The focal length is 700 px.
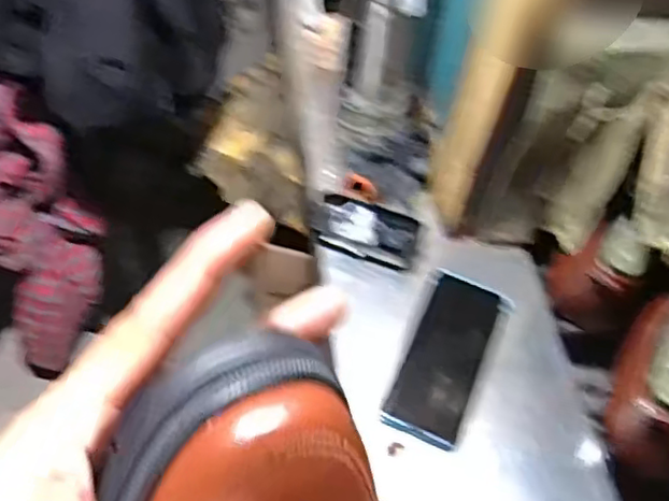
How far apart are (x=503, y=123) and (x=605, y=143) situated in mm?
91

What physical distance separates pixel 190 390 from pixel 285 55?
747 millimetres

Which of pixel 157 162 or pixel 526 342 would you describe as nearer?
pixel 526 342

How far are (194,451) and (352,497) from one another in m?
0.056

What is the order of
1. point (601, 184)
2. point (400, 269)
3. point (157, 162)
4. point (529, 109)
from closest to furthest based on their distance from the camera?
point (529, 109)
point (601, 184)
point (400, 269)
point (157, 162)

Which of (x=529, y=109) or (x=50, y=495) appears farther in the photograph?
(x=529, y=109)

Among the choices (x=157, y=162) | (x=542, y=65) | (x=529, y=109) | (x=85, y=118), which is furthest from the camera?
(x=157, y=162)

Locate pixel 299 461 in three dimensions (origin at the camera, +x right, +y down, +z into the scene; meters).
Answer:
(-0.011, 0.064, 0.212)

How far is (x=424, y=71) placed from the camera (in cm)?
69.1

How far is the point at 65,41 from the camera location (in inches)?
28.24

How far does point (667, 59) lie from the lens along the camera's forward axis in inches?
20.37

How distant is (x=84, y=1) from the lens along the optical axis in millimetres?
700

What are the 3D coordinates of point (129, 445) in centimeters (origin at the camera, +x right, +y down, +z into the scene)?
(-6.5, 6.2, 22.2)

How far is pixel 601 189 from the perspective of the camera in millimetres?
617

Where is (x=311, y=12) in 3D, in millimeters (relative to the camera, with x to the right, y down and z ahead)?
(-27, -283, 836)

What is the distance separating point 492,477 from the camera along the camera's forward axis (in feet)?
1.854

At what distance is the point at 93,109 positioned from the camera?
0.762 metres

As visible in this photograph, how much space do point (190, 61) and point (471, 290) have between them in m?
0.476

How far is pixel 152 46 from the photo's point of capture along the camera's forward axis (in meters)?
0.818

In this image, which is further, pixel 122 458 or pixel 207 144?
pixel 207 144

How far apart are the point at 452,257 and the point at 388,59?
0.203 metres

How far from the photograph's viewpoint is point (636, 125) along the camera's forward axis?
56.3 centimetres
